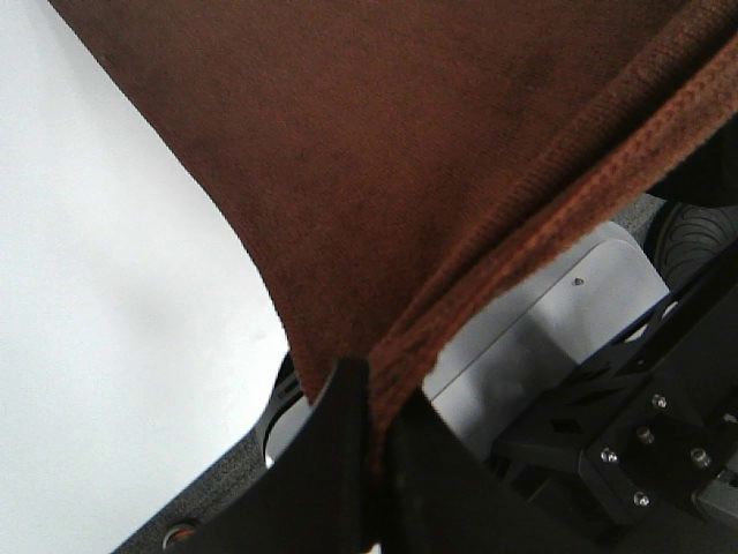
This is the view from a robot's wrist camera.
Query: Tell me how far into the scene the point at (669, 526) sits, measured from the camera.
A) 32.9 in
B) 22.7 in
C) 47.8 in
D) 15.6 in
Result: D)
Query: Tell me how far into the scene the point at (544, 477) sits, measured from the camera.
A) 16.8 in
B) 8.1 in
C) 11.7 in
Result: A)
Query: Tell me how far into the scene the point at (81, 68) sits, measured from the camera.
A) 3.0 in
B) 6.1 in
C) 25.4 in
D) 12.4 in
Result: D)
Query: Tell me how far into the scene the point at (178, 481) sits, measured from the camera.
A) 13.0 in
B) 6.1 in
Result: A)
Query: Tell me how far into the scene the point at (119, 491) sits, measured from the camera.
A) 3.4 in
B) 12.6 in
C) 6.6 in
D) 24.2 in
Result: B)
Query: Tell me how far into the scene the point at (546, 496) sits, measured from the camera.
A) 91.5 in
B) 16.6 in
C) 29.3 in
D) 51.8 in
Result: B)
